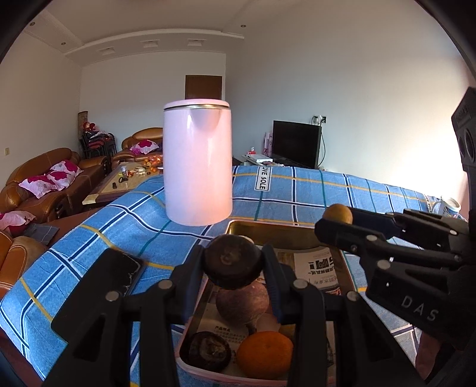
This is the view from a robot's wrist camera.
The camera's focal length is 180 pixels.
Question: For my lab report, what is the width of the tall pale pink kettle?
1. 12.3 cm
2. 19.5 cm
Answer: 1

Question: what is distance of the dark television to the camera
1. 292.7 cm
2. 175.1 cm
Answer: 2

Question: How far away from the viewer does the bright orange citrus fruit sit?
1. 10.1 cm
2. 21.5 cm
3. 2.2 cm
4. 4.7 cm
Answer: 1

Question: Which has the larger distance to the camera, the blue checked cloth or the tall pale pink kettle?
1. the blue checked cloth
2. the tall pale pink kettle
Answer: 1

